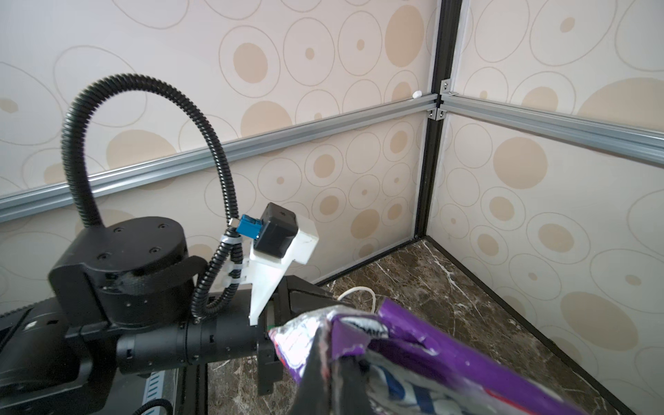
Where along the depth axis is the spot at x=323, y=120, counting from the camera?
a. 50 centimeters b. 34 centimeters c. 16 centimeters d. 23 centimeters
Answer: a
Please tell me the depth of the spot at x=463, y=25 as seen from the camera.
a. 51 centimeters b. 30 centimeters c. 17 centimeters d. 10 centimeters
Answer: a
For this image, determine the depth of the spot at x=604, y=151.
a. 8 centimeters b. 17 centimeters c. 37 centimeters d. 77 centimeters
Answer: c
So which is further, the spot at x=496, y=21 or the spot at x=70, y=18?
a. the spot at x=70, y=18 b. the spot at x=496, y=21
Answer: b
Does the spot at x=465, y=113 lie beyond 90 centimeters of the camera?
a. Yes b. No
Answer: b
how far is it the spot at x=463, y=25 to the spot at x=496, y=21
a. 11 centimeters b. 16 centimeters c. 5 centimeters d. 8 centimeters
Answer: d
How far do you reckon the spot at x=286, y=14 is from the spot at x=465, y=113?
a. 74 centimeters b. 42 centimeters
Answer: b
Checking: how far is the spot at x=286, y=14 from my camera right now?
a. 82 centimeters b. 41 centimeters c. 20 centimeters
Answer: b
